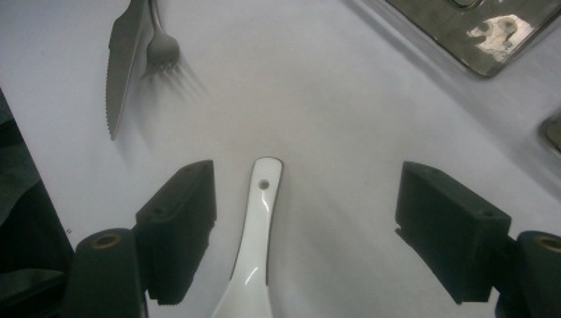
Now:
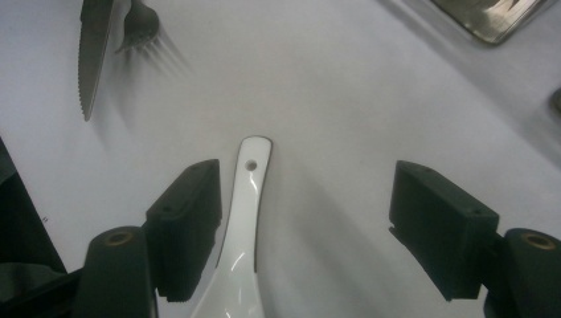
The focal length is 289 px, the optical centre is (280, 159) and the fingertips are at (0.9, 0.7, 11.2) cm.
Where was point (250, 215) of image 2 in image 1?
[262, 231]
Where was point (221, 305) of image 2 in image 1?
[234, 315]
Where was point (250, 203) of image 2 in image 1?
[263, 220]
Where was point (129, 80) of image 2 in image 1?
[151, 104]
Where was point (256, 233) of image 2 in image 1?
[268, 248]
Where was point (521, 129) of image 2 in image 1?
[514, 155]
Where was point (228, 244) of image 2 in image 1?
[241, 259]
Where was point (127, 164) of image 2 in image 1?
[147, 181]
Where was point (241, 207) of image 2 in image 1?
[254, 224]
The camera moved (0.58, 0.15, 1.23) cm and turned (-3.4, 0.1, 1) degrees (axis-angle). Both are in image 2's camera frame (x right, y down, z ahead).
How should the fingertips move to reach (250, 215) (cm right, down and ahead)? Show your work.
In image 1: (262, 231)
Lens distortion: small
Without the rotation = (262, 231) rotated by (3.4, -0.1, -1) degrees = (263, 213)
Shift in x = 263 − 250 = 13 px
Pixels from centre = 263 − 280 = -17 px
Depth = (focal length × move right − pixels from centre × move ahead) ÷ shift = (289 × 0.58 − (-17) × 1.23) ÷ 13 = (167.62 − (-20.91)) ÷ 13 = 188.53 ÷ 13 = 14.5 cm
Right of the camera = (x − centre x) × depth ÷ focal length = (250 − 280) × 14.5 ÷ 289 = -1.5 cm
Down from the camera = (y − centre y) × depth ÷ focal length = (215 − 159) × 14.5 ÷ 289 = 2.8 cm
Offset = (right, down, depth) − fingertips = (-1.5, 2.8, 14.5) − (0.9, 0.7, 11.2) = (-2.4, 2.1, 3.3) cm
Would the fingertips close on that exact spot? no
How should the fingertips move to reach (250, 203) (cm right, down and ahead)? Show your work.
In image 1: (263, 220)
Lens distortion: small
Without the rotation = (263, 220) rotated by (3.4, -0.1, -1) degrees = (264, 203)
Shift in x = 264 − 250 = 14 px
Pixels from centre = 264 − 280 = -16 px
Depth = (focal length × move right − pixels from centre × move ahead) ÷ shift = (289 × 0.58 − (-16) × 1.23) ÷ 14 = (167.62 − (-19.68)) ÷ 14 = 187.3 ÷ 14 = 13.4 cm
Right of the camera = (x − centre x) × depth ÷ focal length = (250 − 280) × 13.4 ÷ 289 = -1.4 cm
Down from the camera = (y − centre y) × depth ÷ focal length = (203 − 159) × 13.4 ÷ 289 = 2.0 cm
Offset = (right, down, depth) − fingertips = (-1.4, 2.0, 13.4) − (0.9, 0.7, 11.2) = (-2.3, 1.3, 2.2) cm
Would the fingertips close on that exact spot? no
